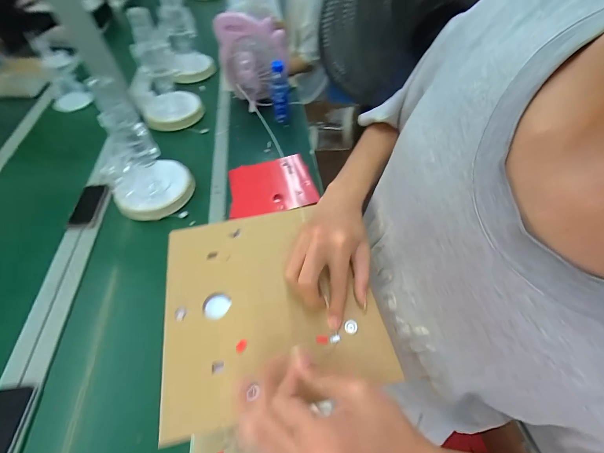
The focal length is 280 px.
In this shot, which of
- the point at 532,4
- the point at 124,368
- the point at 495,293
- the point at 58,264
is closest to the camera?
the point at 495,293

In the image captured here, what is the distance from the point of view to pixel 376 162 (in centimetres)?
36.6

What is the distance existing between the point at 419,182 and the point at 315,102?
1282mm

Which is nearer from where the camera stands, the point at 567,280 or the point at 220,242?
the point at 567,280

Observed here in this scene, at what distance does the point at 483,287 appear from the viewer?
18.2 cm

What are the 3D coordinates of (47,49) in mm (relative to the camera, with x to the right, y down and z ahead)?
(-1276, -886, 1378)

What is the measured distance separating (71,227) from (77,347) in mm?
322

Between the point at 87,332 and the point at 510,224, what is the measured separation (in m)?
0.952

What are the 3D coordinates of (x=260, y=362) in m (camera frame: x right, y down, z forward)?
(-0.039, 0.130, 0.262)

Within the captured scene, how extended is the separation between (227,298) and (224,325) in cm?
2.9

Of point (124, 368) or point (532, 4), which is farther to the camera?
point (124, 368)

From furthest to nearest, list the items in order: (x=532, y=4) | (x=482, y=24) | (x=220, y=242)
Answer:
(x=220, y=242) → (x=482, y=24) → (x=532, y=4)

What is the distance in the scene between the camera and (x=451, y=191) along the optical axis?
0.650ft

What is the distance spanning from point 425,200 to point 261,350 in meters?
0.206

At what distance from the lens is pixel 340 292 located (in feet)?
0.924

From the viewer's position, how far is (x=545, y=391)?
0.167 meters

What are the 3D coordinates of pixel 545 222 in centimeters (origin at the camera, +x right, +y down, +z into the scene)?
(12.9, -0.2, 14.6)

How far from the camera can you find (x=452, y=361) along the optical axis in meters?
0.223

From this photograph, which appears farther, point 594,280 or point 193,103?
point 193,103

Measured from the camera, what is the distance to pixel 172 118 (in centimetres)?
109.8

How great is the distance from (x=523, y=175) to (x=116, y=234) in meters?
0.917

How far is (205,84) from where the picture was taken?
4.114 ft

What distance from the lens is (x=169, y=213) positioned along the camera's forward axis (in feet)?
2.669
